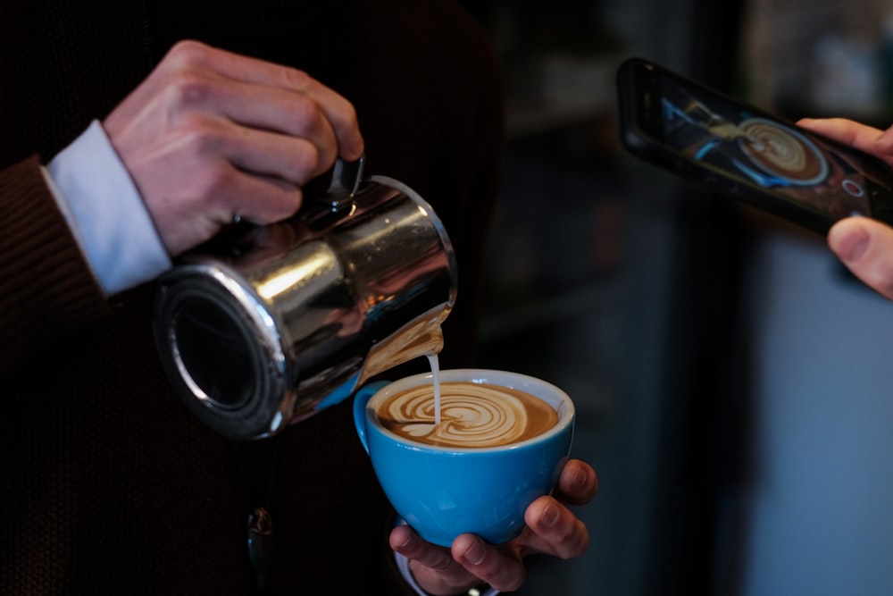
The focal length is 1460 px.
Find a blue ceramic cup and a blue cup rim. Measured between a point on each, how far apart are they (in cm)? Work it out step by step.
Blue ceramic cup: pixel (464, 471), depth ~ 63.6 cm
Blue cup rim: pixel (478, 377), depth ~ 73.0 cm
Gap in the image plane ~ 3.7 cm
Depth gap = 73.0 - 63.6 = 9.4 cm
Distance = sqrt(gap in the image plane**2 + depth gap**2) = sqrt(3.7**2 + 9.4**2) = 10.1 cm
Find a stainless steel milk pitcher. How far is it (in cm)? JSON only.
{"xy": [304, 306], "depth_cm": 57.1}
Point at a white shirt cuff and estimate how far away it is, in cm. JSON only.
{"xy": [105, 212], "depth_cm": 58.3}
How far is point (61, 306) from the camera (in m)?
0.60
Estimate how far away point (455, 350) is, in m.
0.89
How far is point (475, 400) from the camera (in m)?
0.71
